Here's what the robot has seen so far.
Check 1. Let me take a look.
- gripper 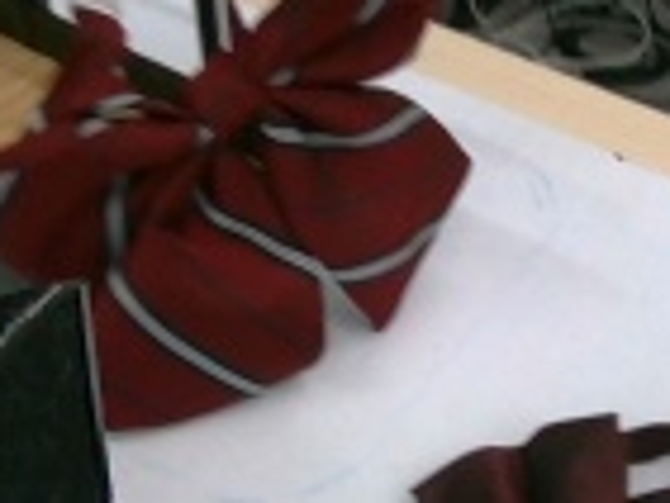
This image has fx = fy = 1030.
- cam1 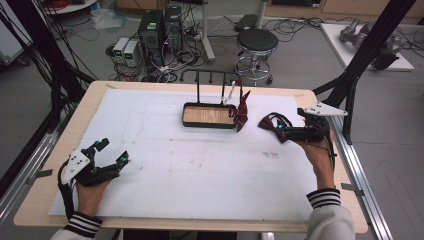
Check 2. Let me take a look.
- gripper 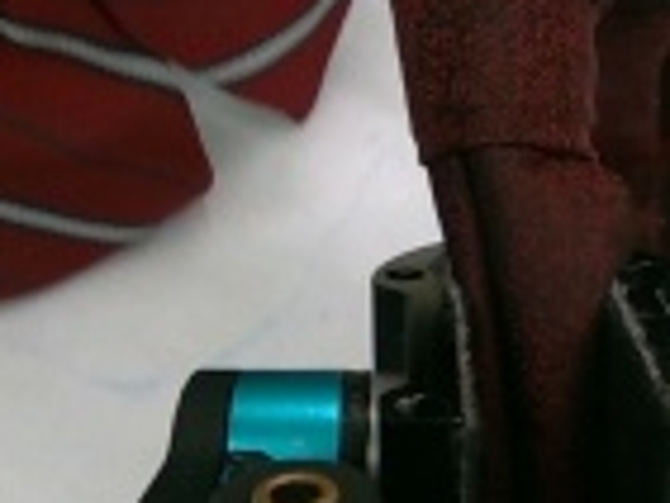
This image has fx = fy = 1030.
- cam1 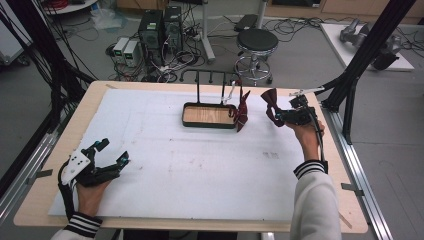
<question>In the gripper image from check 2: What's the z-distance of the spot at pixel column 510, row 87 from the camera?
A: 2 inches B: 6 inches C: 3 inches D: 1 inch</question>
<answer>C</answer>
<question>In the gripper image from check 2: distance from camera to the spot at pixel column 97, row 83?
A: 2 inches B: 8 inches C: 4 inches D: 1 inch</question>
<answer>B</answer>
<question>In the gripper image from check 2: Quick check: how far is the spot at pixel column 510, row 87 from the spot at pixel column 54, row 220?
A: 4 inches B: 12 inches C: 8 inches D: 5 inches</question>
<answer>D</answer>
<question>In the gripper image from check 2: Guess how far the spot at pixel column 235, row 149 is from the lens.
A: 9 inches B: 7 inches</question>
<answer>A</answer>
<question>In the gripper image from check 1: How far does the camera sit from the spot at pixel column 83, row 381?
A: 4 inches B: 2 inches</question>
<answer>A</answer>
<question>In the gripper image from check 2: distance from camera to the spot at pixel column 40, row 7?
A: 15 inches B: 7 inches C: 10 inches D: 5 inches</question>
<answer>B</answer>
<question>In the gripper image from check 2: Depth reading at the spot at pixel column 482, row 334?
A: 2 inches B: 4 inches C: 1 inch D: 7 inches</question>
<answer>B</answer>
